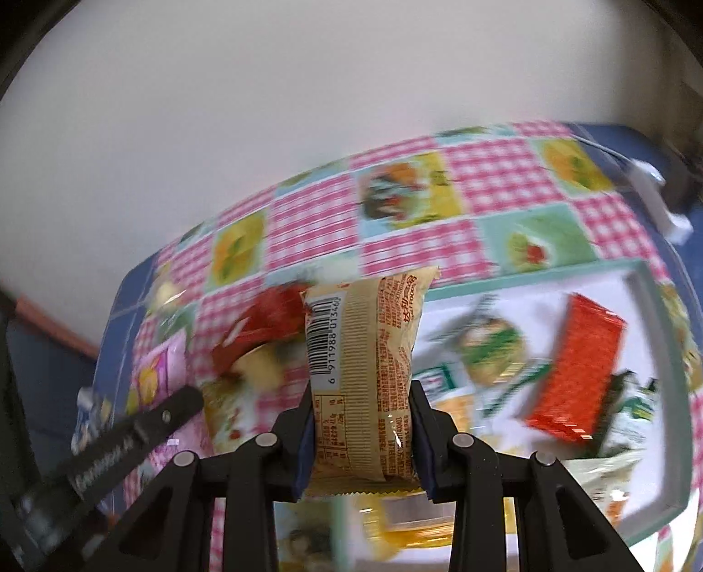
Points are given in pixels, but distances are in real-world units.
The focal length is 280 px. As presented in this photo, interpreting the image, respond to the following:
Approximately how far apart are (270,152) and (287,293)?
0.249 m

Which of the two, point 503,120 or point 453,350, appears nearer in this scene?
point 453,350

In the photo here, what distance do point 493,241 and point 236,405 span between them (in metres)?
0.312

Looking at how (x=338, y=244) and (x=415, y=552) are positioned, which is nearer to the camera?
(x=415, y=552)

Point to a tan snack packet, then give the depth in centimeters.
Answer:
(363,371), 8.8 centimeters

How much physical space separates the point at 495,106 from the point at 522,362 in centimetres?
35.5

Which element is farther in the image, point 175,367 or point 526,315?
point 526,315

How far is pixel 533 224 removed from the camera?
0.787ft

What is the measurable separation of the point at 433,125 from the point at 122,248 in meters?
0.711

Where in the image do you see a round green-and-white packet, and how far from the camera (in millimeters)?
[491,352], 176 millimeters

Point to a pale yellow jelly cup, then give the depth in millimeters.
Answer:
(265, 371), 237 millimeters

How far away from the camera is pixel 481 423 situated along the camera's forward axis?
15.3cm

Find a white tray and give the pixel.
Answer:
(648, 284)

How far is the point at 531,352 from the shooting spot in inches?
7.19

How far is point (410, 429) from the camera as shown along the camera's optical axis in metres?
0.082

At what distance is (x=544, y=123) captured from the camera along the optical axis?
29.8 cm

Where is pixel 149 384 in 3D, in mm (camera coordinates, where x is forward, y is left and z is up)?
(136, 129, -58)

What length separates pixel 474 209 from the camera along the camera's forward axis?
0.898 ft

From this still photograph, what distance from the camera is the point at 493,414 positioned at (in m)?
0.161

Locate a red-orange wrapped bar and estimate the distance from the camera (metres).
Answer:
(580, 371), 0.149 metres

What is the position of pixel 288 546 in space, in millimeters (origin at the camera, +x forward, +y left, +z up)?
(164, 59, -227)

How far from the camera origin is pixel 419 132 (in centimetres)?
35.3
